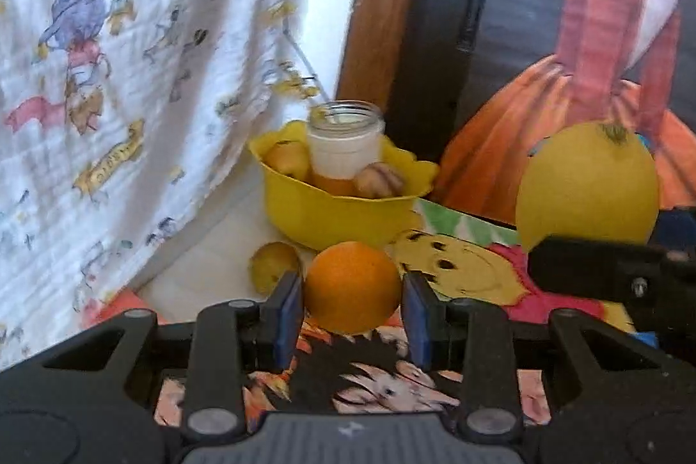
Moving the small round orange at column 353, row 283 so it sits at the yellow-green fruit at column 278, row 251: farther from the camera, or closer to the camera? Return JSON.
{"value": "farther"}
if the fingers only open to 3.3 cm, is the white jar too wide for them? Return JSON.
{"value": true}
Is the yellow-green fruit at column 278, row 251 down or up from the white jar, going by the image? Return JSON.
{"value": "down"}
